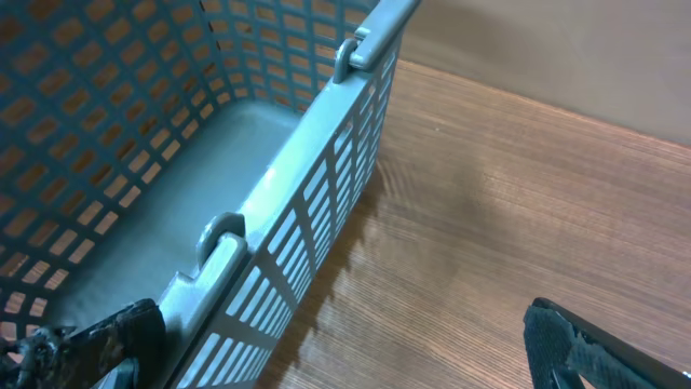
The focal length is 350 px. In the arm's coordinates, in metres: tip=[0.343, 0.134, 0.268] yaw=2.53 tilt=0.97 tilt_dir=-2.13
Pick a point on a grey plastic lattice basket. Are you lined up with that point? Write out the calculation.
Grey plastic lattice basket: pixel (135, 77)
Spot straight below the gripper: (363, 370)
Error right in the image ~ -0.223 m
Error up in the image ~ 0.255 m
Image right, in the arm's axes = (cos(yaw), sin(yaw)) = (cos(2.53), sin(2.53)) = (-0.819, 0.574)
Image up, in the arm's axes = (-sin(yaw), cos(yaw)) = (-0.574, -0.819)
Move = error right * image right + error up * image up = -0.223 * (-0.819, 0.574) + 0.255 * (-0.574, -0.819) = (0.036, -0.337) m
Target = tip + move = (0.343, 0.134) + (0.036, -0.337) = (0.379, -0.203) m
Distance to move = sqrt(0.036**2 + (-0.337)**2) = 0.339 m
Lined up (within 0.02 m)? 0.339 >= 0.02, so no
